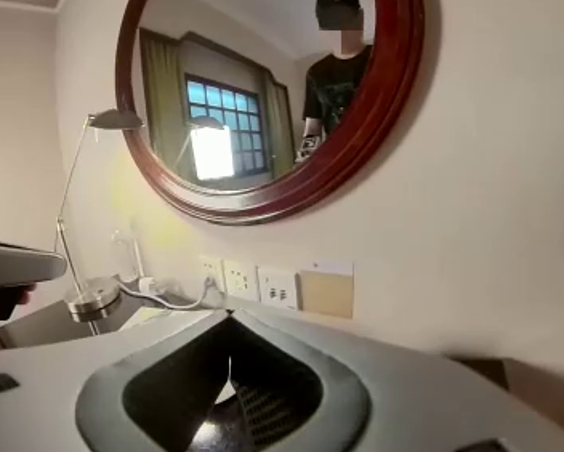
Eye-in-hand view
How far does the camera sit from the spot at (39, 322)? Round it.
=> Approximately 47 cm.
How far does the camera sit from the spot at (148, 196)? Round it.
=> Approximately 64 cm.
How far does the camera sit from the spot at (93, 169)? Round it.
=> Approximately 78 cm.
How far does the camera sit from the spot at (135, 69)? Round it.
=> Approximately 52 cm.
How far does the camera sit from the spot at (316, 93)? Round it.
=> Approximately 35 cm.
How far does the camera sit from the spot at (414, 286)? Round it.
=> Approximately 39 cm.
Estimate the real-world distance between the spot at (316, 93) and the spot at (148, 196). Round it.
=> Around 56 cm.
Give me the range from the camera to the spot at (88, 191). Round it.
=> The camera is 85 cm from the spot at (88, 191).
